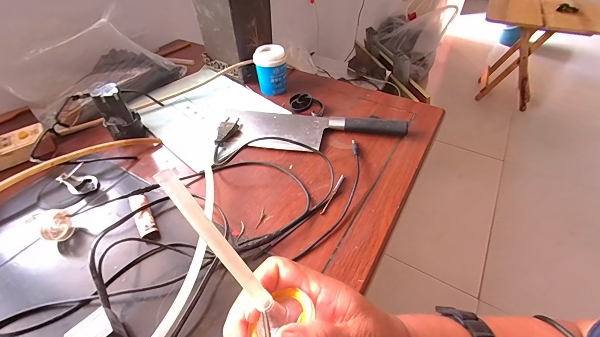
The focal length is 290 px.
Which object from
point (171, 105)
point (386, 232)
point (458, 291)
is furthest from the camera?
point (458, 291)

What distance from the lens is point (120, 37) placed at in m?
0.537

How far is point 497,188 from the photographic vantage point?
1393mm

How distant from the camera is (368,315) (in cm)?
20.4

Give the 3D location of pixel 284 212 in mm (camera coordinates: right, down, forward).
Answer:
(-19, 54, 364)

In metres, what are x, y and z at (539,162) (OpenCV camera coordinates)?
(1.066, -0.026, 1.312)

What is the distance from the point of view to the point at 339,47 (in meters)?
1.415

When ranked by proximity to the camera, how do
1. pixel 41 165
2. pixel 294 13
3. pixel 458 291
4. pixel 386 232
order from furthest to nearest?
pixel 294 13, pixel 458 291, pixel 41 165, pixel 386 232

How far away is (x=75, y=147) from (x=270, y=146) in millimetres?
327

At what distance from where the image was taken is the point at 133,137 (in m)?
0.454

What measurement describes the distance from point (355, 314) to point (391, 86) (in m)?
1.059

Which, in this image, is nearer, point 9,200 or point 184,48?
point 9,200

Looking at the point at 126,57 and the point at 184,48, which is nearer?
the point at 126,57

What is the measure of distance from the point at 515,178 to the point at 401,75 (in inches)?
29.54

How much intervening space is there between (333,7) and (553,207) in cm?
131.9

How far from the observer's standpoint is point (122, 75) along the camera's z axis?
53.1 cm

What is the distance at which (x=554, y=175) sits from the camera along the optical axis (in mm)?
1289

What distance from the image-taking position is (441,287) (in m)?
1.020

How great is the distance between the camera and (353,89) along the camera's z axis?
1.852 ft

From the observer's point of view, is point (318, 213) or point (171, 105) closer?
point (318, 213)

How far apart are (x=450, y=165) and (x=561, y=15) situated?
75.1 centimetres

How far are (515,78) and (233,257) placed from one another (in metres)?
1.860

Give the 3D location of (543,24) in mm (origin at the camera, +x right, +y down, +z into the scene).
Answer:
(1089, -645, 1321)
